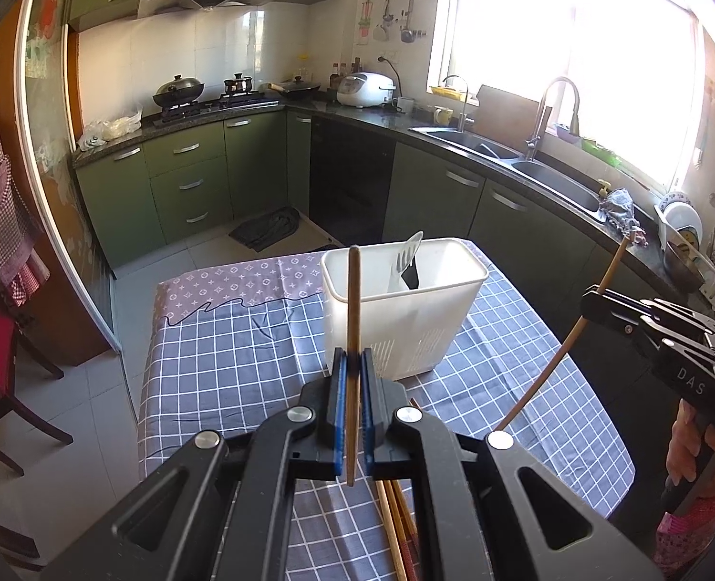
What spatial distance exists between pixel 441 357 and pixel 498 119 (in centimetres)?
130.6

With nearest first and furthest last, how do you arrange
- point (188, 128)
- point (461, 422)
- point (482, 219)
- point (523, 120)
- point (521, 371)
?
point (461, 422)
point (521, 371)
point (482, 219)
point (523, 120)
point (188, 128)

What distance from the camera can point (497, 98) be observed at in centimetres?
107.9

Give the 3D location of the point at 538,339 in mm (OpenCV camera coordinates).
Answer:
(288, 79, 399)

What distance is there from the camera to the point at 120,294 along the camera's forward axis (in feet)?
4.196

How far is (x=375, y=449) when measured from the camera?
0.074 m

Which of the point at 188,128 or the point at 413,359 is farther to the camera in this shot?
the point at 188,128

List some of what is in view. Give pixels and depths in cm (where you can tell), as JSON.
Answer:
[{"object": "dark wooden chair", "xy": [1, 369]}, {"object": "sink counter", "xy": [544, 174], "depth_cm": 96.1}, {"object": "table", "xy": [240, 355], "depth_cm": 34.2}, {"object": "wooden chopstick", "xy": [352, 298]}, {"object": "white utensil holder", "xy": [401, 317], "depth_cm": 24.1}]

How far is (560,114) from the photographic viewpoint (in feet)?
3.067

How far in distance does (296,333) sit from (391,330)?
0.554 ft

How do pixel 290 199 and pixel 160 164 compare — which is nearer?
pixel 160 164

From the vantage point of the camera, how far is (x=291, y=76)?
1780 mm

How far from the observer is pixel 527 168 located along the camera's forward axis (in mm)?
966

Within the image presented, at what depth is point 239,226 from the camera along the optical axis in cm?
181.2

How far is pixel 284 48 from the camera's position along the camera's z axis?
1.593 meters

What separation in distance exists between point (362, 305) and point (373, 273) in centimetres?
6.6

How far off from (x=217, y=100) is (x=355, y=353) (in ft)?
6.696

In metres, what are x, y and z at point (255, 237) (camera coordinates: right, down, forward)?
(-0.637, -0.331, 1.736)
